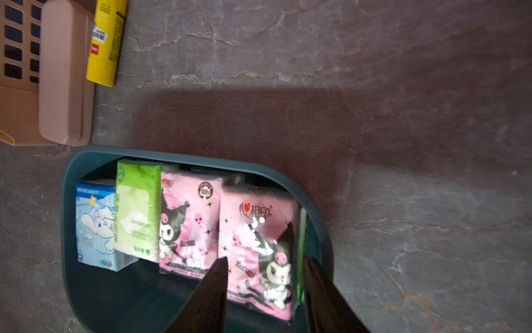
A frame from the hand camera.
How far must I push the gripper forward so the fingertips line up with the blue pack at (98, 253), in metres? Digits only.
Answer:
0.053
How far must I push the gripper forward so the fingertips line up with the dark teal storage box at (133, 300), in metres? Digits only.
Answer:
0.054
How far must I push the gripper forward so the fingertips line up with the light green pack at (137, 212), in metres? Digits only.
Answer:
0.054
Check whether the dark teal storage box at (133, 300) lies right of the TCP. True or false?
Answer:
False
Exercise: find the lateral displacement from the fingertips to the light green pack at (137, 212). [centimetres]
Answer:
left by 10.1
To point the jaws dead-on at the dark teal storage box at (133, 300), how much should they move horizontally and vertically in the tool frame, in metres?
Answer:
left by 0.139, down by 0.125
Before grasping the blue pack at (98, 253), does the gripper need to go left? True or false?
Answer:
True
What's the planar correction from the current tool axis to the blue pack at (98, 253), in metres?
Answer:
left by 0.150, down by 0.057
